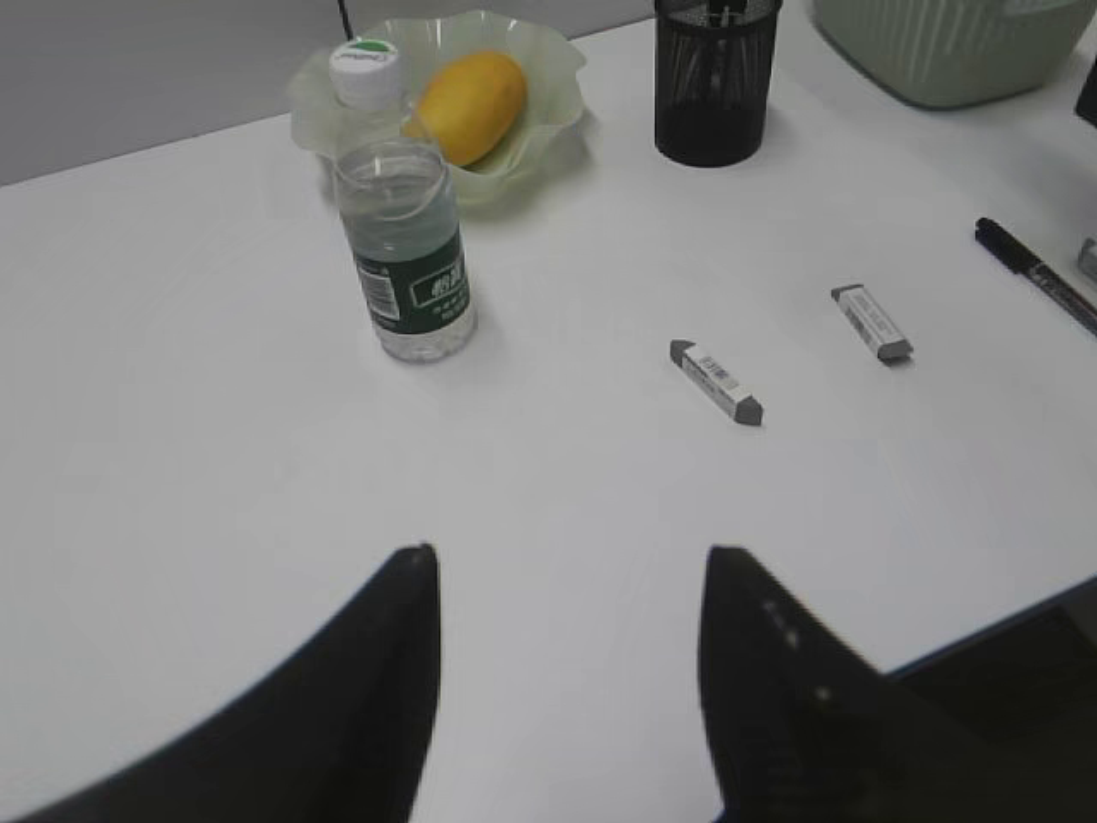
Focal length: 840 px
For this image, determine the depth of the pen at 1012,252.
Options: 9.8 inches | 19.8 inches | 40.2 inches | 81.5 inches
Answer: 19.8 inches
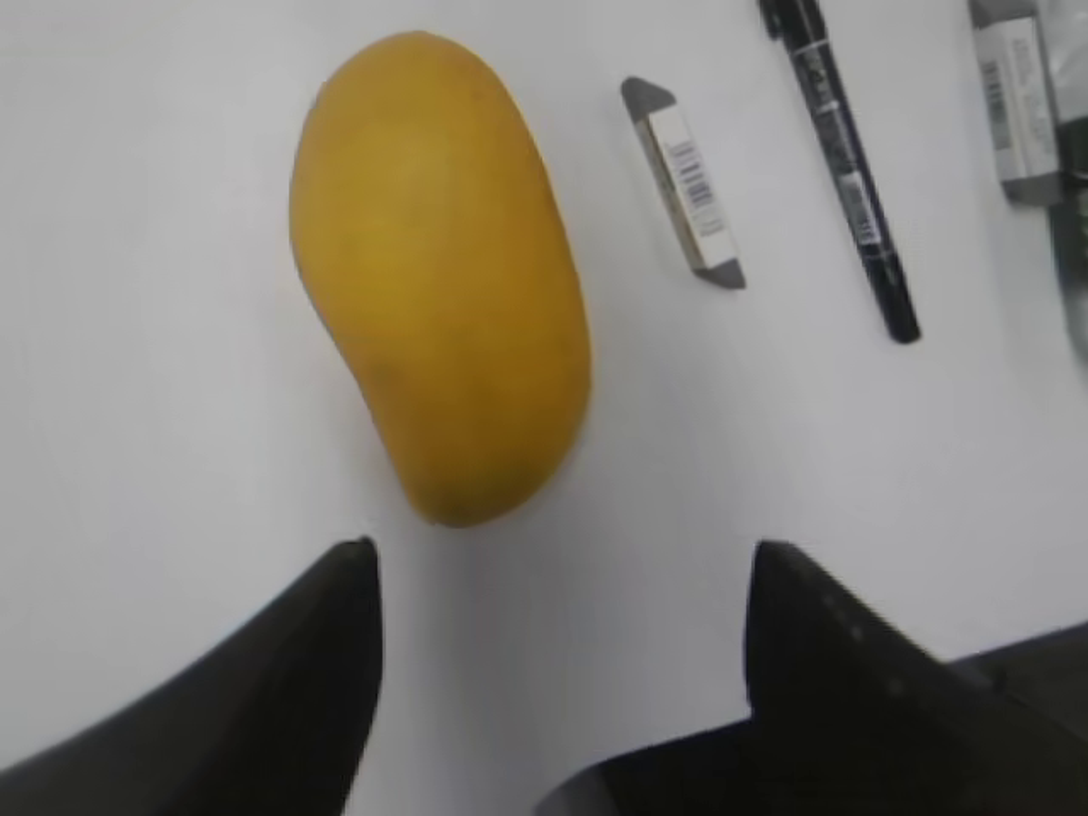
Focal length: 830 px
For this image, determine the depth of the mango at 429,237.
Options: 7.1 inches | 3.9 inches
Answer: 7.1 inches
